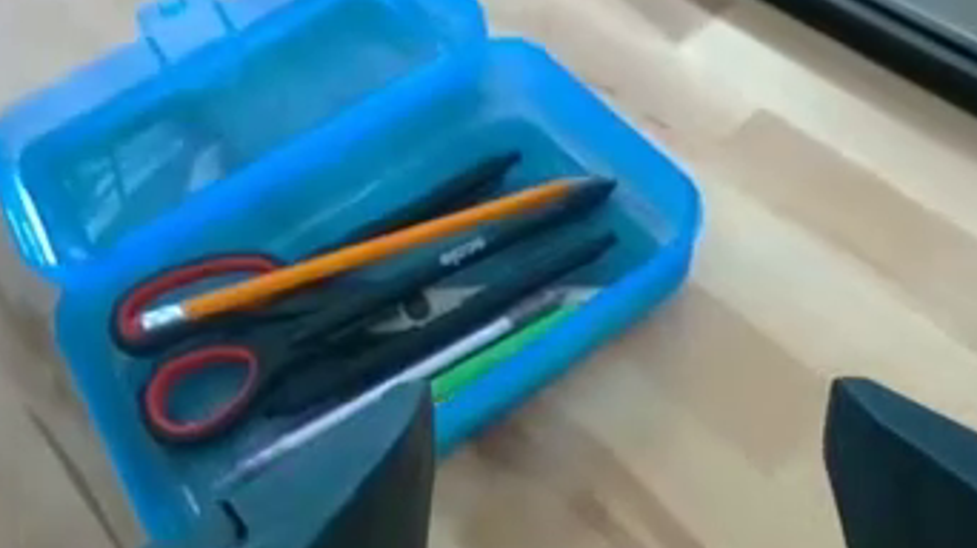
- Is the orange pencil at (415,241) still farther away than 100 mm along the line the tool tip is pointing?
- Yes.
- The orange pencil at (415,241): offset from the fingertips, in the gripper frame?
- Move the gripper 68 mm left, 59 mm down and 245 mm forward.
